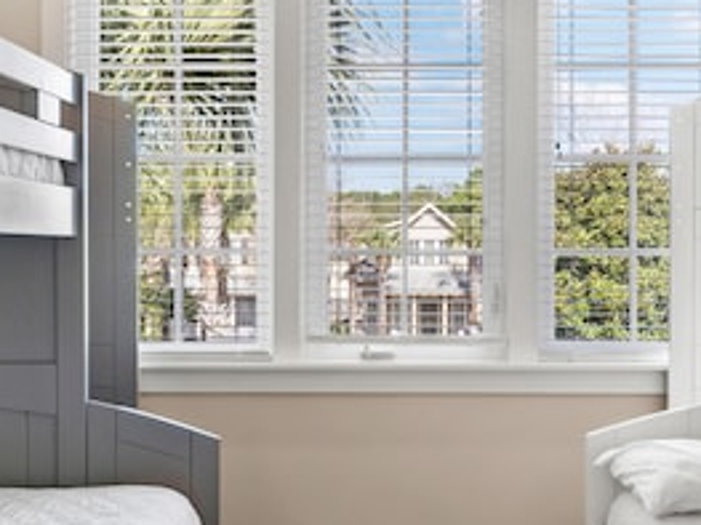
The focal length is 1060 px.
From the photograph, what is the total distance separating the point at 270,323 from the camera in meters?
3.45

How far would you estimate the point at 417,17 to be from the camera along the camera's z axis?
11.4ft

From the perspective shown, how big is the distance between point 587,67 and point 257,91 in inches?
42.5

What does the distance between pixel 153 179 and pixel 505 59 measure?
1214mm

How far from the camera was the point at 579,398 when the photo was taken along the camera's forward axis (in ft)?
11.0

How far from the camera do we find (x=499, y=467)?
11.0ft

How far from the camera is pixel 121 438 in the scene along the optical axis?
266 cm

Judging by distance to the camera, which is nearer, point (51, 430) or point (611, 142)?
point (51, 430)

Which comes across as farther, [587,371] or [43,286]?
[587,371]

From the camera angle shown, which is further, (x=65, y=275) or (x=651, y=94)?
(x=651, y=94)

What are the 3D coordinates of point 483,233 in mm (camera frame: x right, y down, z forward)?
(438, -95, 3438)

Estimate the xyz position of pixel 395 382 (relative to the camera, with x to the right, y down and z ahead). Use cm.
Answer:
(15, 39, 337)

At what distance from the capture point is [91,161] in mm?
2918

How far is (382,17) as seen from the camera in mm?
3482

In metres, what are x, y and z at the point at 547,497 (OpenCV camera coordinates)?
(0.64, 0.75, 3.35)

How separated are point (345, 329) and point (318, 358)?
0.43ft

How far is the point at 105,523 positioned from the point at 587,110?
6.67 feet

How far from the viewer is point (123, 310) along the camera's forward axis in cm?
296

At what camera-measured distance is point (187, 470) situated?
104 inches

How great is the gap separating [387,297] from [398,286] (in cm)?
5

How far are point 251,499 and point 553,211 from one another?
1.35 metres
